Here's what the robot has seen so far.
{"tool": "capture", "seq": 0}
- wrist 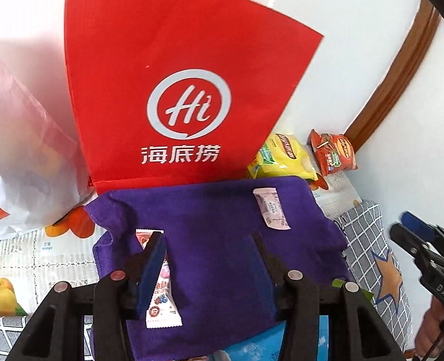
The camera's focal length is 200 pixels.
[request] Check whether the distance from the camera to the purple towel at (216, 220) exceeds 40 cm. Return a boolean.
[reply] False
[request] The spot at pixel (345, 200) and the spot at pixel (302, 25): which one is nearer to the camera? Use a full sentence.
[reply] Comparing the spot at pixel (345, 200) with the spot at pixel (302, 25), the nearer to the camera is the spot at pixel (302, 25).
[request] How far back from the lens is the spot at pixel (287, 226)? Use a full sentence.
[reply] The distance between the lens and the spot at pixel (287, 226) is 31.7 cm.
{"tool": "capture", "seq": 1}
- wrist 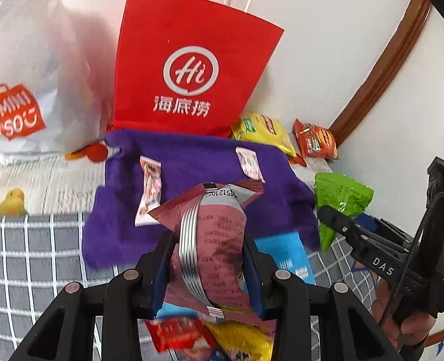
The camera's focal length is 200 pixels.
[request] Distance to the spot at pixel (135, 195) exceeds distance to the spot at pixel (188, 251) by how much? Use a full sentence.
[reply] Subtracting the depth of the spot at pixel (188, 251) from that of the spot at pixel (135, 195) gives 18.2 cm.
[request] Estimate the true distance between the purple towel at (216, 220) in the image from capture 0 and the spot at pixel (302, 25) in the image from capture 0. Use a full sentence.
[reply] The estimated distance from the spot at pixel (302, 25) in the image from capture 0 to the purple towel at (216, 220) in the image from capture 0 is 26.7 cm.
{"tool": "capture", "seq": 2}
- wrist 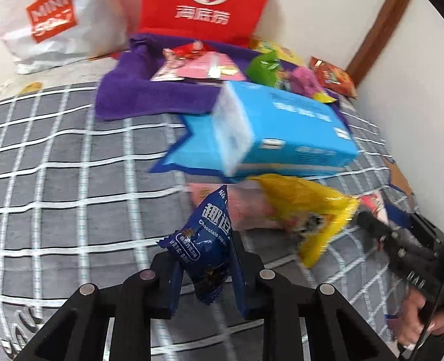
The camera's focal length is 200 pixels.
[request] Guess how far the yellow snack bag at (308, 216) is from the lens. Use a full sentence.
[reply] From the viewpoint of this photo, the yellow snack bag at (308, 216) is 14.2 cm away.
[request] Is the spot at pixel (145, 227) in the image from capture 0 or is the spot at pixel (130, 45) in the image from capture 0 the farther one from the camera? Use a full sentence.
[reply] Looking at the spot at pixel (145, 227) in the image from capture 0 and the spot at pixel (130, 45) in the image from capture 0, the one further back is the spot at pixel (145, 227) in the image from capture 0.
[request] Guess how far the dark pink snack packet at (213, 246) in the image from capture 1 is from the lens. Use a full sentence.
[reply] Seen from the camera, the dark pink snack packet at (213, 246) in the image from capture 1 lies at a depth of 9.4 cm.
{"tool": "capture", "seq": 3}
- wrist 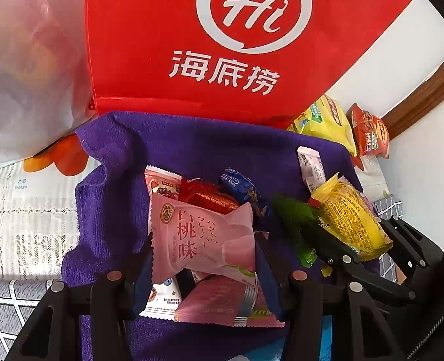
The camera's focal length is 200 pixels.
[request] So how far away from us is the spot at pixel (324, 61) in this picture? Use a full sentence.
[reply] The camera depth at the spot at pixel (324, 61) is 14.4 cm.
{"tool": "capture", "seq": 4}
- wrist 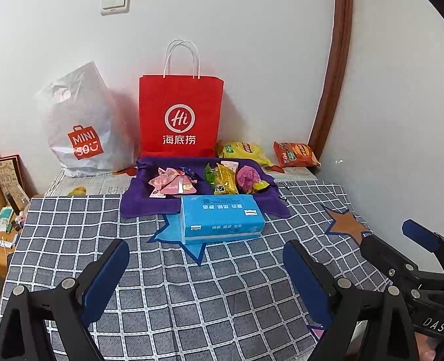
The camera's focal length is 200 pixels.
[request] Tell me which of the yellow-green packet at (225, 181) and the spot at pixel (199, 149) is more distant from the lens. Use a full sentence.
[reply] When the yellow-green packet at (225, 181) and the spot at pixel (199, 149) are compared by camera distance, the farther is the spot at pixel (199, 149).
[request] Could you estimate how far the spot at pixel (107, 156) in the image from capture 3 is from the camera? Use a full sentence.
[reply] The distance between the camera and the spot at pixel (107, 156) in the image from capture 3 comes out to 13.2 cm.
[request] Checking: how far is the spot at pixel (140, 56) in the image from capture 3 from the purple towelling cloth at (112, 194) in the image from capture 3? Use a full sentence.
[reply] The real-world distance between the spot at pixel (140, 56) in the image from capture 3 and the purple towelling cloth at (112, 194) in the image from capture 3 is approximately 10.6 cm.
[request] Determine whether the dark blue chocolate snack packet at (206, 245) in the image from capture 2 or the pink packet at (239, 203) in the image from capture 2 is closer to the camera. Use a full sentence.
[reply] The dark blue chocolate snack packet at (206, 245) in the image from capture 2 and the pink packet at (239, 203) in the image from capture 2 differ in depth, and the closer of them is the dark blue chocolate snack packet.
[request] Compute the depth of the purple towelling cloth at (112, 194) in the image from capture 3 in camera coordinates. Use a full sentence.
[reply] The purple towelling cloth at (112, 194) in the image from capture 3 appears at a camera distance of 13.2 cm.
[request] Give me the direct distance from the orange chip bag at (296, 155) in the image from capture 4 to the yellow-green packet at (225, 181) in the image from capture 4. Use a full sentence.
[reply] Going straight from the orange chip bag at (296, 155) in the image from capture 4 to the yellow-green packet at (225, 181) in the image from capture 4 covers 40.8 cm.
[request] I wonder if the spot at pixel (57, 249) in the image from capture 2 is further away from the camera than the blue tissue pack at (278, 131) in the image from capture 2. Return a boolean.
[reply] False
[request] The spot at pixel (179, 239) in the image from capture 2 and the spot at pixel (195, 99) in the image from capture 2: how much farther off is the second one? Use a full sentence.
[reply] The extra depth of the spot at pixel (195, 99) in the image from capture 2 over the spot at pixel (179, 239) in the image from capture 2 is 11.4 cm.
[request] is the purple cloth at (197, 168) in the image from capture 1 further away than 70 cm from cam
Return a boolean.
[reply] False
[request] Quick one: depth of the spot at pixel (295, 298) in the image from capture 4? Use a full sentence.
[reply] The spot at pixel (295, 298) in the image from capture 4 appears at a camera distance of 29.4 cm.
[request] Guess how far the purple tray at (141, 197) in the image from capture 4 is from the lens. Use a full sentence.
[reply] Judging by eye, the purple tray at (141, 197) in the image from capture 4 is 40.6 cm from the camera.
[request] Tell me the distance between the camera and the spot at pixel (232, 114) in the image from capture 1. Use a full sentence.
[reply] The camera depth at the spot at pixel (232, 114) in the image from capture 1 is 35.4 cm.
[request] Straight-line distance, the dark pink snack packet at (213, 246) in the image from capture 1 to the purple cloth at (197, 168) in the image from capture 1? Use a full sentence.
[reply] Going straight from the dark pink snack packet at (213, 246) in the image from capture 1 to the purple cloth at (197, 168) in the image from capture 1 covers 26.9 cm.
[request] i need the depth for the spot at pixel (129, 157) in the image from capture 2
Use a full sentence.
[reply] Measured from the camera, the spot at pixel (129, 157) in the image from capture 2 is 16.4 cm away.
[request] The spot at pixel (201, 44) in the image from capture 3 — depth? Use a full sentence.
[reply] From the lens, the spot at pixel (201, 44) in the image from capture 3 is about 12.2 cm away.
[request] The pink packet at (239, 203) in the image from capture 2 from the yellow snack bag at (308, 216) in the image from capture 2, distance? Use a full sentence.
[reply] The direct distance between the pink packet at (239, 203) in the image from capture 2 and the yellow snack bag at (308, 216) in the image from capture 2 works out to 5.5 cm.
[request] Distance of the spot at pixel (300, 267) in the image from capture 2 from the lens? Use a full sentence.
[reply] The distance from the camera to the spot at pixel (300, 267) in the image from capture 2 is 15.1 cm.
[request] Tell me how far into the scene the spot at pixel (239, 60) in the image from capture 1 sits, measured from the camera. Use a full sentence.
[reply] Judging by eye, the spot at pixel (239, 60) in the image from capture 1 is 26.9 cm from the camera.
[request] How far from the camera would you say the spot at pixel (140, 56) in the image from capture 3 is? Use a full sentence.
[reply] The image puts the spot at pixel (140, 56) in the image from capture 3 at a depth of 12.0 cm.
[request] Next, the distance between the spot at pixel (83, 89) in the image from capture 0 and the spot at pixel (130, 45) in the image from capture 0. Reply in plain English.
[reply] Straight-line distance, the spot at pixel (83, 89) in the image from capture 0 to the spot at pixel (130, 45) in the image from capture 0: 5.3 cm.
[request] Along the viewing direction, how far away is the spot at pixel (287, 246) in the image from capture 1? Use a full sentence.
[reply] Along the camera's viewing axis, the spot at pixel (287, 246) in the image from capture 1 is 25.0 cm out.
